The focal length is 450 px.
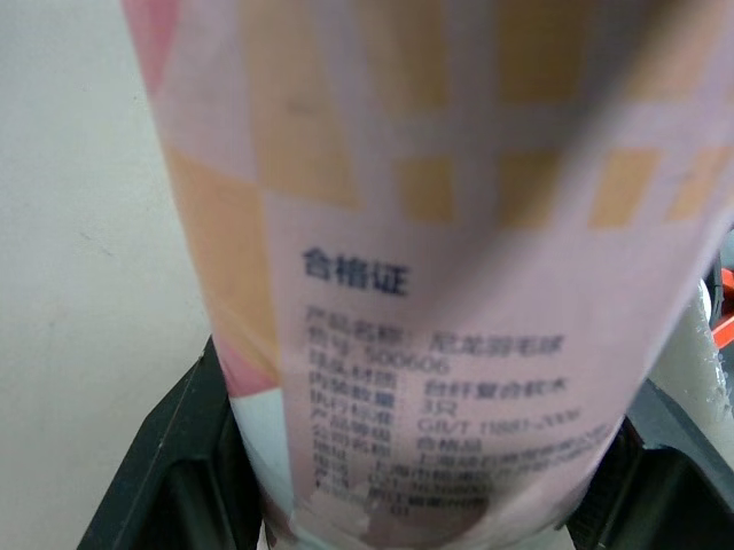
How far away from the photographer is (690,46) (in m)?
0.038

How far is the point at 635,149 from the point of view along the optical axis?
0.133 feet

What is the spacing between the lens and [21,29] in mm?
141

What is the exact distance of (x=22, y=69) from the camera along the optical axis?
138mm

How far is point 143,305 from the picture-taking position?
12.3 centimetres

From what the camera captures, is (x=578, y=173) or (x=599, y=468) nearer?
(x=578, y=173)

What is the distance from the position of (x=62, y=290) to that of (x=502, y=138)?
0.417ft

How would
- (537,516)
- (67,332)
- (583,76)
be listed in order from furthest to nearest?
(67,332) → (537,516) → (583,76)

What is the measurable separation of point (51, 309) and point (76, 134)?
5.5 cm

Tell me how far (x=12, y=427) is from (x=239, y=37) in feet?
0.392

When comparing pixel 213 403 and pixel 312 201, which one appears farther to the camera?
pixel 213 403

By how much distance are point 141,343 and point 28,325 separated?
0.097ft

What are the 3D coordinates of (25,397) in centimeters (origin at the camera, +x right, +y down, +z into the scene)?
(-8.7, 3.1, 11.2)

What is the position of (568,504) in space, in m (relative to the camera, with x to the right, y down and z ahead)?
(0.028, 0.032, 0.062)

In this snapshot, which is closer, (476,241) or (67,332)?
(476,241)

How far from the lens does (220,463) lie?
0.060 m

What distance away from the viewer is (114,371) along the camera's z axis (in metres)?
0.117

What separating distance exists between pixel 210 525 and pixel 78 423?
7.2 centimetres

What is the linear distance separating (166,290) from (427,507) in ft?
0.322

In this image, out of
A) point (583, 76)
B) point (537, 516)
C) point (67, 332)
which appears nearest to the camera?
point (583, 76)

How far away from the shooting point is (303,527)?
6.2cm

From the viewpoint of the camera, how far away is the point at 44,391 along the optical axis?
11.3 centimetres

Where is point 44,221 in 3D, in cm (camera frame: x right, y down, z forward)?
(-9.3, -1.5, 12.6)
